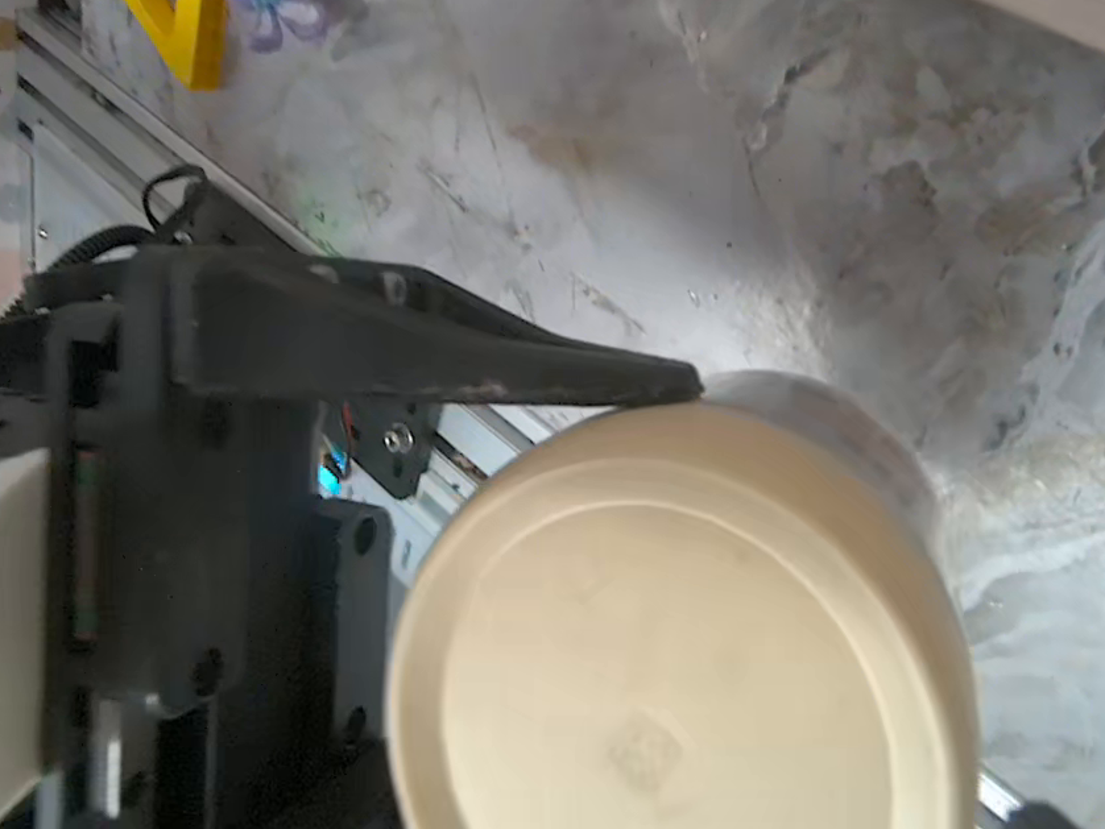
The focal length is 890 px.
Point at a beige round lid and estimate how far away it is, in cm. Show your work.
Position in the image: (685, 722)
Edge pixels: (390, 740), (975, 740)
Apparent size = 975 - 390 = 585 px
Actual size: about 7.5 cm
Distance = focal length * actual size / apparent size = 890 * 7.5 / 585 = 11.4 cm
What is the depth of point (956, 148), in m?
0.245
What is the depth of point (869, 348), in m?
0.273
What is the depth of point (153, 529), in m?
0.138
